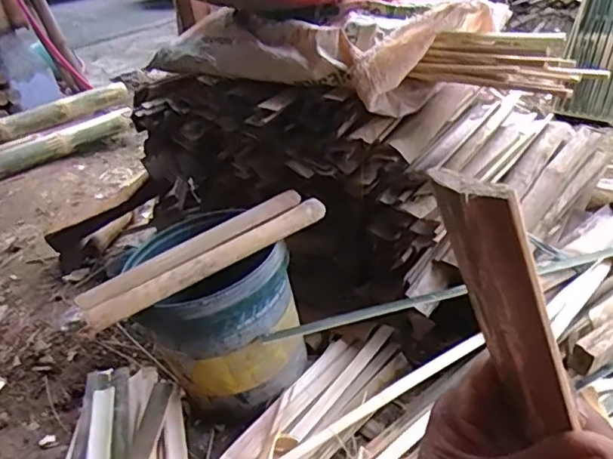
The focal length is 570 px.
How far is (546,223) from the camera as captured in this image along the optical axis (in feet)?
4.33

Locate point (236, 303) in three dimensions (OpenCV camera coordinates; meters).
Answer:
(-0.116, 0.123, 0.943)

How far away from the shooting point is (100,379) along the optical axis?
1122 mm

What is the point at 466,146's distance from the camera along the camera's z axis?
131.1cm

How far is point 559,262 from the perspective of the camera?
3.955 ft

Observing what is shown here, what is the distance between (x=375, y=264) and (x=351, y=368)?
300 mm

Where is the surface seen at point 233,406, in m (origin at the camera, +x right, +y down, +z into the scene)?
(-0.136, 0.332, 1.065)

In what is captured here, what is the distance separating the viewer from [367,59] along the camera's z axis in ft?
3.88

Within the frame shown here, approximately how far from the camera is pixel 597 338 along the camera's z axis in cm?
100.4

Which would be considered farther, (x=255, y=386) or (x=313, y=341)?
(x=313, y=341)

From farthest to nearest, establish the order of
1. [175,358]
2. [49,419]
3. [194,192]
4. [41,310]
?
[194,192] → [41,310] → [49,419] → [175,358]

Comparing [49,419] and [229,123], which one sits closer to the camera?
[49,419]

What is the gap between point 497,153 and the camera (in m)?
1.35

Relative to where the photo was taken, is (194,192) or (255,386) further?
(194,192)

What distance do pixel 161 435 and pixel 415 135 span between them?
2.627ft

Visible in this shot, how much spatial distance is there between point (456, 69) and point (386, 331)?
57.2 centimetres

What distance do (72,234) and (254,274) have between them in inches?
39.13

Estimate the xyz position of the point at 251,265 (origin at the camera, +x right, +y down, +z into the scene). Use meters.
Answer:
(-0.093, 0.061, 0.968)

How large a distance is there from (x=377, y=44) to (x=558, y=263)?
59.6 cm

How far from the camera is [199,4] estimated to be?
181.8cm

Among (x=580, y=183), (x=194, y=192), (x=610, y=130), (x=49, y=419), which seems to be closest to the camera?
(x=49, y=419)

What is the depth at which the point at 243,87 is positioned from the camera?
1.46 m

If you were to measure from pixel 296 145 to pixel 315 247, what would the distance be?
0.25m
